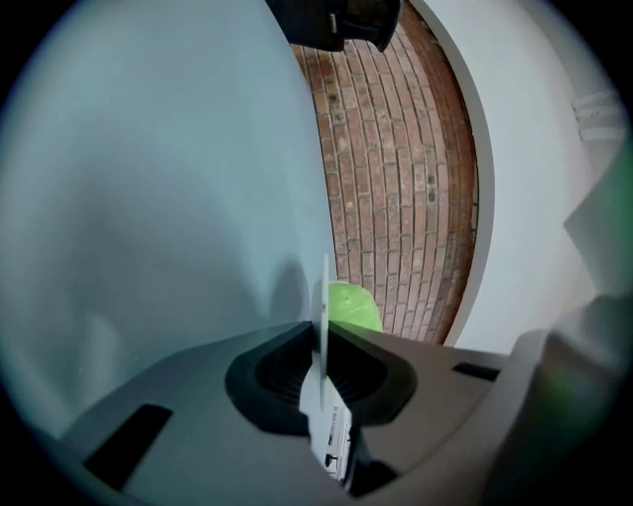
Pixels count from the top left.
Question: Of the point at [388, 272] and the point at [268, 306], which sits deeper in the scene?
Answer: point at [388, 272]

Question: Is the point at [202, 152] or is the point at [251, 240] the farther one from the camera?
Answer: point at [251, 240]

Question: Camera-wise, the point at [395, 247] or the point at [221, 298], which is closer?
Answer: point at [221, 298]

